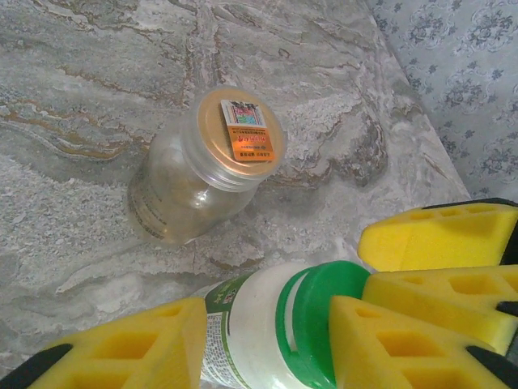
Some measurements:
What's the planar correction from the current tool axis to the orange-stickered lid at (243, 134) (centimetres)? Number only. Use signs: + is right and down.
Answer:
[-0.9, -4.1]
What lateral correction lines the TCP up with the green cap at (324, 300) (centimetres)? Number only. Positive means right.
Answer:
+1.7
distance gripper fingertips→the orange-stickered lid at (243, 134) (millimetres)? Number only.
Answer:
63
